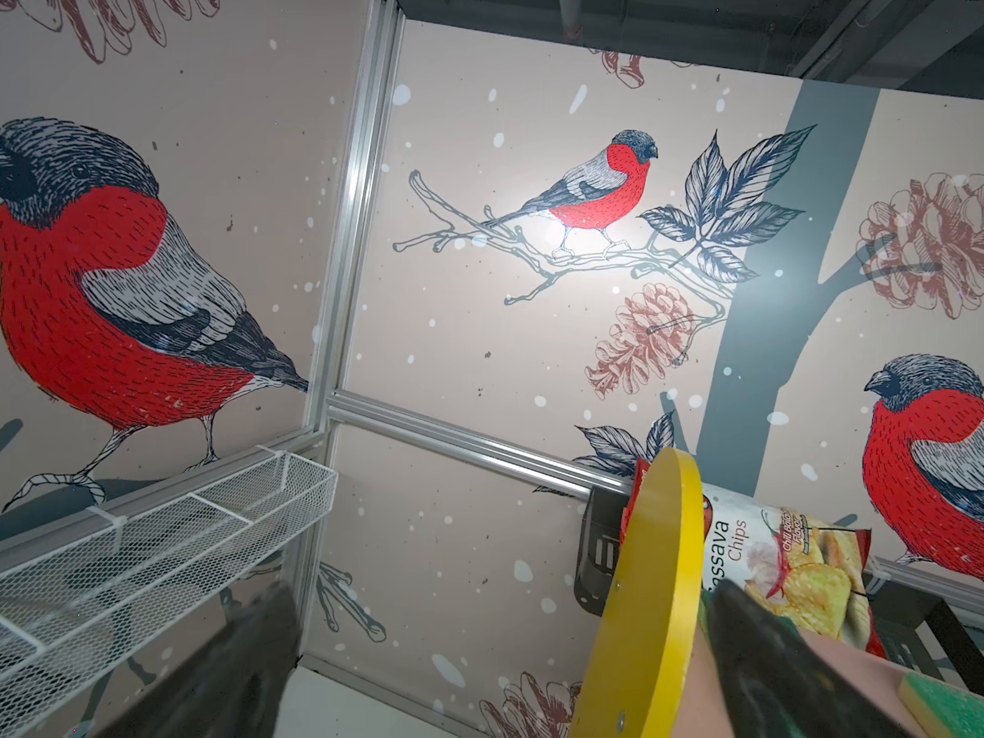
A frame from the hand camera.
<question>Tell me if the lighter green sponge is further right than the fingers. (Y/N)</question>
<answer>Y.</answer>
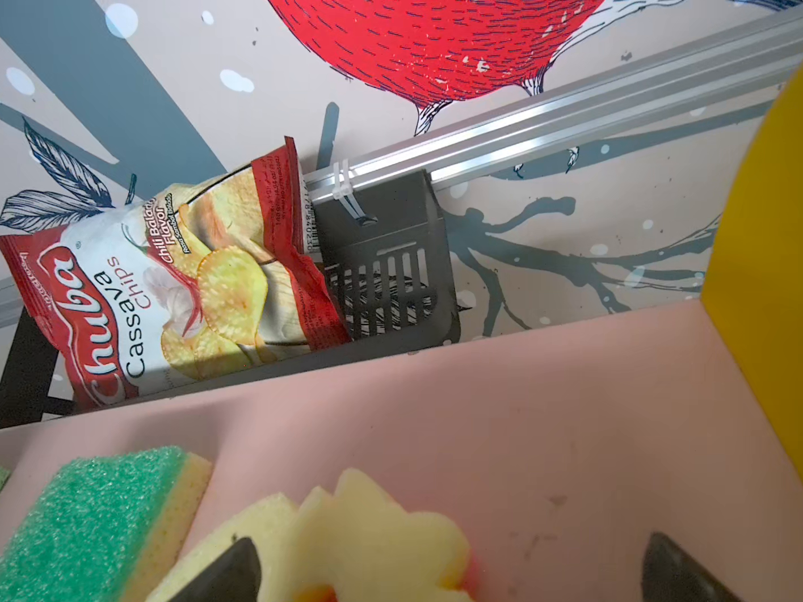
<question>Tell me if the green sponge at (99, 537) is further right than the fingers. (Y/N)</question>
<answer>N.</answer>
